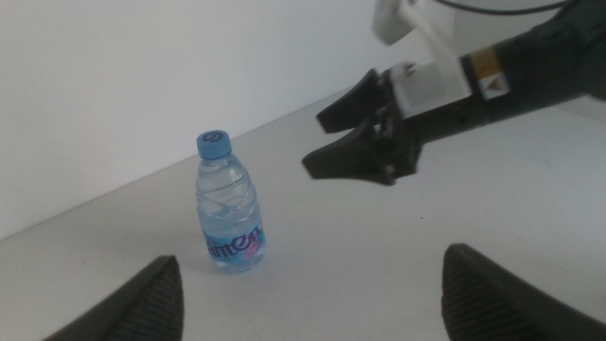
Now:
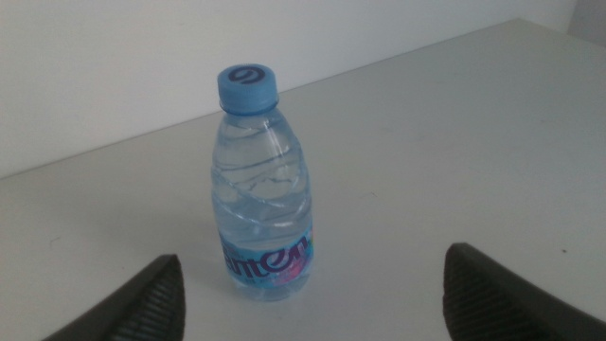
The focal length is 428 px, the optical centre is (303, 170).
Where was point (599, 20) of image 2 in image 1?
[468, 50]
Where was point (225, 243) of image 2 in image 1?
[208, 237]
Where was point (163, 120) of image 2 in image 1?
[146, 164]
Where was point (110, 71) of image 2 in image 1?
[107, 134]
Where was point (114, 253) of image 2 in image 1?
[129, 259]
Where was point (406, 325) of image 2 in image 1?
[326, 273]
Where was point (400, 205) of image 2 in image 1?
[321, 203]
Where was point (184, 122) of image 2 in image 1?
[162, 164]
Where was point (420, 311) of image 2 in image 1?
[334, 264]
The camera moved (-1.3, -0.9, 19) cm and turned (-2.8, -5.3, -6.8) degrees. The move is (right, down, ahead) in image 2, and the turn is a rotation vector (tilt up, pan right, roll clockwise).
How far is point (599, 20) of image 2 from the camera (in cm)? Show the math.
Match in image 1: (468, 50)
Lens distortion: small
With the camera's turn undone = (468, 50) rotated by (2.8, 5.3, 6.8) degrees = (533, 46)
Parallax in x = 533 − 599 = -66 px
Pixels from centre = 533 − 303 = 230 px
Depth = (focal length × move right − pixels from centre × move ahead) ÷ parallax = (428 × (-1.3) − 230 × 19) ÷ (-66) = (-556.4 − 4370) ÷ (-66) = -4926.4 ÷ (-66) = 74.6 cm
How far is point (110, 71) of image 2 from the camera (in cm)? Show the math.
Match in image 1: (107, 134)
Lens distortion: small
With the camera's turn undone = (107, 134) rotated by (2.8, 5.3, 6.8) degrees = (159, 95)
Parallax in x = 159 − 110 = 49 px
Pixels from centre = 159 − 303 = -144 px
Depth = (focal length × move right − pixels from centre × move ahead) ÷ parallax = (428 × (-1.3) − (-144) × 19) ÷ 49 = (-556.4 − (-2736)) ÷ 49 = 2179.6 ÷ 49 = 44.5 cm
